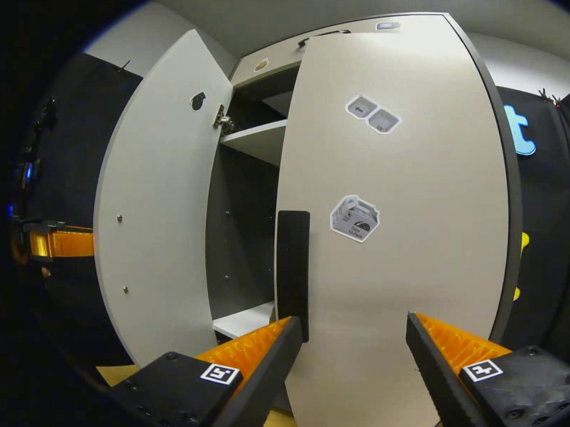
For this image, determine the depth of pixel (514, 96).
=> It's 44.8 cm away.
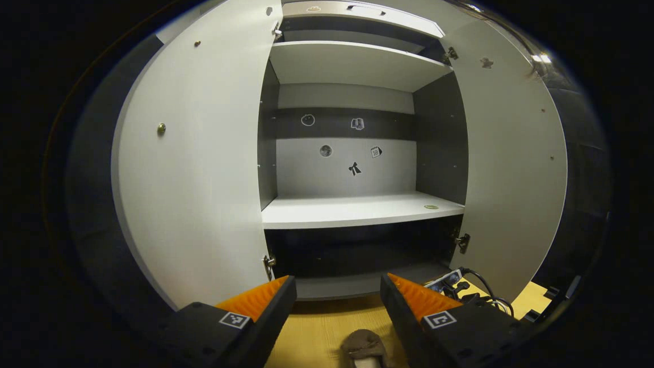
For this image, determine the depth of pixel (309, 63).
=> It's 40.8 cm away.
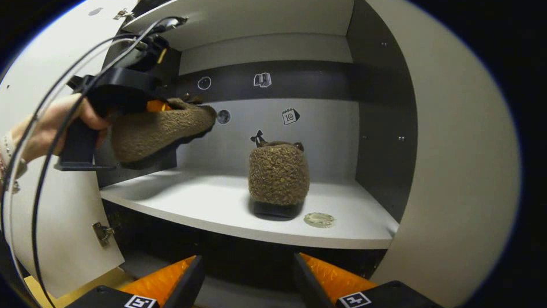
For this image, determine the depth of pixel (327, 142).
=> It's 40.8 cm away.
